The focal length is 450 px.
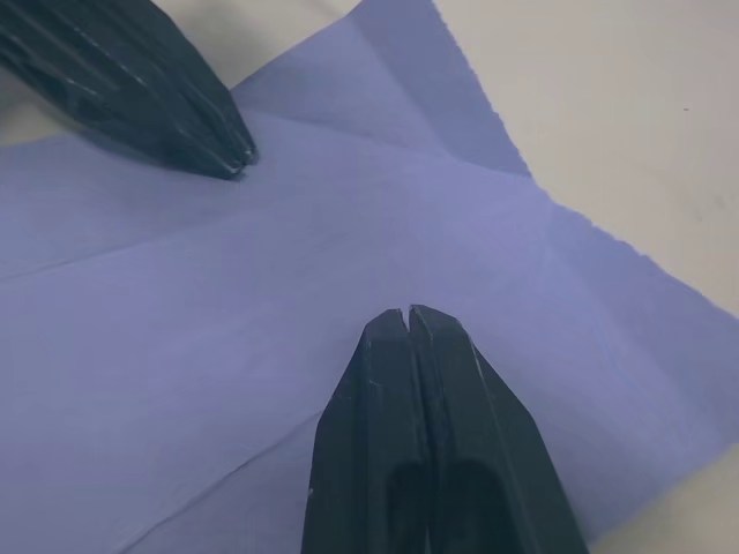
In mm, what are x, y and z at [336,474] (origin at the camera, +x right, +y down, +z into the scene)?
(-4, 26, 58)

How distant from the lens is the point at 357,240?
112mm

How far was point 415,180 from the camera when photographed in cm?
12.3

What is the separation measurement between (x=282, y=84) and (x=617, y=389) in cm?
12.1

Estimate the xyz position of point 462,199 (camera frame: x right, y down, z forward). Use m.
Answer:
(0.025, -0.020, 0.122)

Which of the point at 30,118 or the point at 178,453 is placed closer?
the point at 178,453

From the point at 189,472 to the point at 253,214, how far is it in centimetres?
5.9

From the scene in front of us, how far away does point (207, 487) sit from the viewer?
8.0cm

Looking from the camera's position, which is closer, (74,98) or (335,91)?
(74,98)

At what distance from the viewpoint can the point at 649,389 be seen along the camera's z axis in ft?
0.318

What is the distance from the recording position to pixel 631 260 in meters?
0.114

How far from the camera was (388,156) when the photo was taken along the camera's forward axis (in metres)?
0.127

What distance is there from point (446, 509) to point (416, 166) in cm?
9.0

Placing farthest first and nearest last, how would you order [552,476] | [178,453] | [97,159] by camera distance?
[97,159] > [178,453] > [552,476]

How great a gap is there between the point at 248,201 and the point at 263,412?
5.3 centimetres

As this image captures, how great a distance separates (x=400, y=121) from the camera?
0.133m

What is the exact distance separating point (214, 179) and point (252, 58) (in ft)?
0.160

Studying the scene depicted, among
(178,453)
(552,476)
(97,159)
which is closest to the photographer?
(552,476)

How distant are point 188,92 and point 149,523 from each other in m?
0.089

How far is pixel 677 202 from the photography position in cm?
12.5

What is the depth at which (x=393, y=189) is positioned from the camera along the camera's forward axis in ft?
0.397

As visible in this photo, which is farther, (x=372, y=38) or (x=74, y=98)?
(x=372, y=38)

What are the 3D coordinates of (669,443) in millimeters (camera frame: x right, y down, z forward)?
(61, 34, 90)
